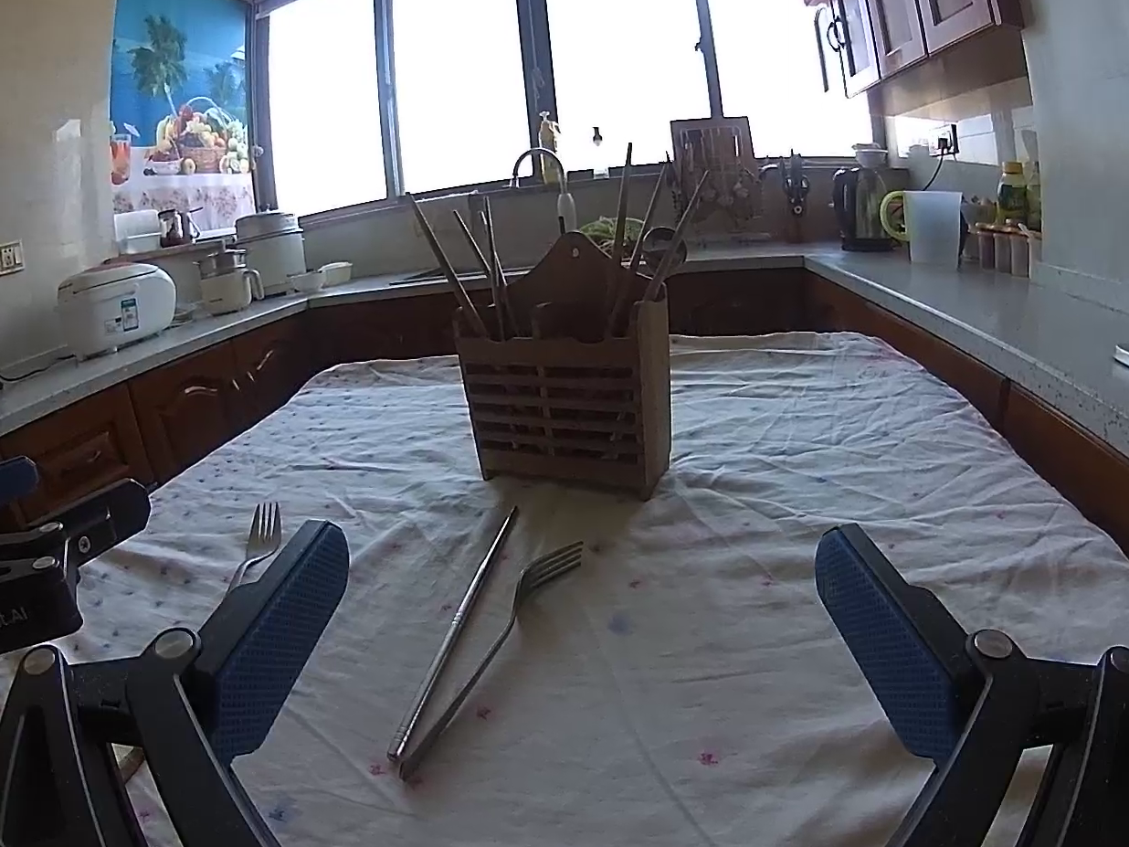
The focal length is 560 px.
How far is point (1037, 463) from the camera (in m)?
0.385
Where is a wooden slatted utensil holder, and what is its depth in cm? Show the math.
Location: (564, 399)
Opposite edges: (558, 239), (566, 481)
Size in the image = √((566 - 558)² + (481 - 239)²) = 242 px
Physical size ≈ 18.7 cm
Depth = focal length × physical size / size in the image = 560 × 18.7 / 242 = 43.3 cm
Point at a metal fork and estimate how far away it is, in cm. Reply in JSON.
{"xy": [548, 569], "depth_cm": 30.9}
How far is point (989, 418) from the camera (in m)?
0.487
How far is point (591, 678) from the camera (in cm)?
22.9
